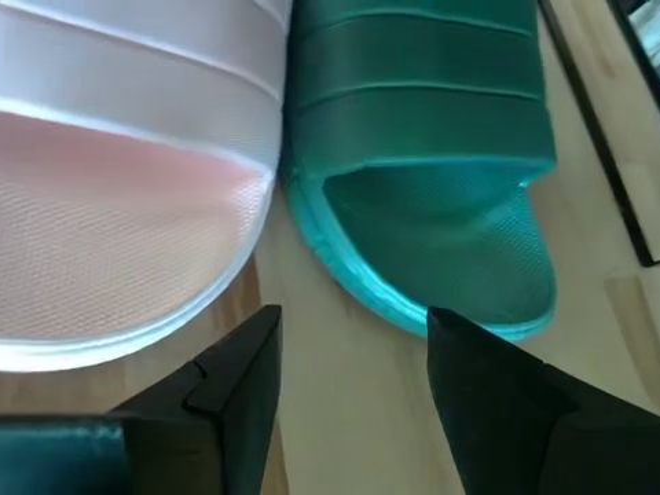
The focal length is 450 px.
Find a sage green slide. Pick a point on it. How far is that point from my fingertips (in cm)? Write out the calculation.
Where the fingertips would meet: at (362, 329), depth ~ 11.0 cm
Sage green slide: at (420, 138), depth ~ 14.8 cm
Forward = object depth - fingertip depth = 14.8 - 11.0 = 3.8 cm
Right of the fingertips ~ 2.3 cm
Down from the fingertips ~ -5.7 cm
Straight-line distance = sqrt(forward**2 + right**2 + down**2) = sqrt(3.8**2 + 2.3**2 + (-5.7)**2) = 7.2 cm
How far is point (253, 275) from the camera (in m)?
0.158
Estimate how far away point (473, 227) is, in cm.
17.8
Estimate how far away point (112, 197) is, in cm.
12.7
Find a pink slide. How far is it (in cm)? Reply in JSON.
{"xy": [80, 151], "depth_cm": 12.7}
